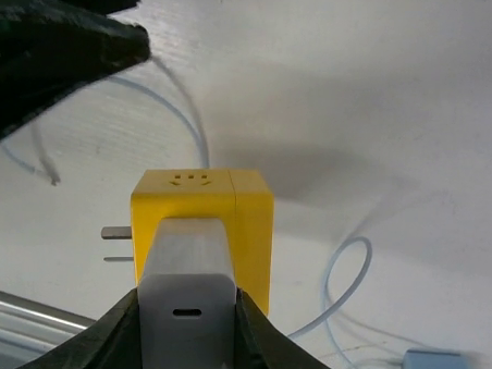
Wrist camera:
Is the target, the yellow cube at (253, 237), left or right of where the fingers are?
right
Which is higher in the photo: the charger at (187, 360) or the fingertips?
the fingertips
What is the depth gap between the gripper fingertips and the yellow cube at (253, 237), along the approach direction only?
about 1.3in
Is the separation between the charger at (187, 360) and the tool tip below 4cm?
yes
